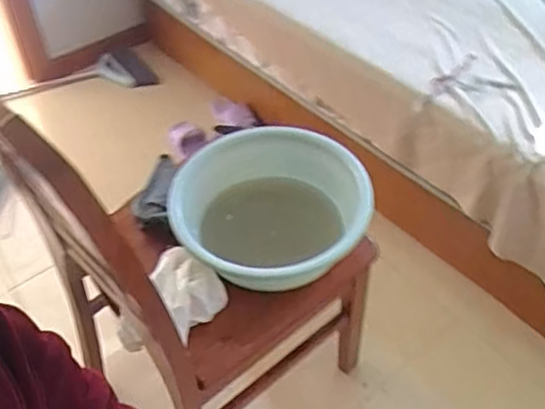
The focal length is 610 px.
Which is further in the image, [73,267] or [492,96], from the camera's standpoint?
[492,96]

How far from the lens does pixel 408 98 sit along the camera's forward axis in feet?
4.331

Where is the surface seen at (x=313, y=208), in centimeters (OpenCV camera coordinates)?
(7.3, 0.8, 111.2)

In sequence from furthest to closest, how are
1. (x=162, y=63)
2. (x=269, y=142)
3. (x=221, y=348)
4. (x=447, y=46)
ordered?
(x=162, y=63), (x=447, y=46), (x=269, y=142), (x=221, y=348)

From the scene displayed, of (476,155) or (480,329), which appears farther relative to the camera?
(480,329)

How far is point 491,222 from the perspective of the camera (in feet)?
4.268

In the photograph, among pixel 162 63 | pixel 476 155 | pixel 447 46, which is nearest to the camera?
pixel 476 155

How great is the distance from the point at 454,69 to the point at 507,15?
0.277 m

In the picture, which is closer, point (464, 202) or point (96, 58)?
point (464, 202)

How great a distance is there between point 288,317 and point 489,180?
537mm

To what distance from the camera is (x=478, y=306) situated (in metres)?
1.443

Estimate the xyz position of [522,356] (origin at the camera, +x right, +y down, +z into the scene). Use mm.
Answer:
(573, 348, 1408)

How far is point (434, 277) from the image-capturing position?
57.45 inches

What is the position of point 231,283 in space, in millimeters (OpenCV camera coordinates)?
(-67, 129, 1009)

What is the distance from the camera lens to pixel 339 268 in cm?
100.7

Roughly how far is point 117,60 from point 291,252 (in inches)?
61.91

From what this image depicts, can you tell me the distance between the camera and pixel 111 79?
225.0 cm

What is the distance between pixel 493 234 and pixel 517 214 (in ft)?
0.246

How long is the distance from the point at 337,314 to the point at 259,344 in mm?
234

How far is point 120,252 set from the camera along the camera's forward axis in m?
0.666

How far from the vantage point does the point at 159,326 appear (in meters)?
0.747

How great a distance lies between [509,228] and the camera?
1245 millimetres

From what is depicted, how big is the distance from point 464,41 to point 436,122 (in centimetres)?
27.6
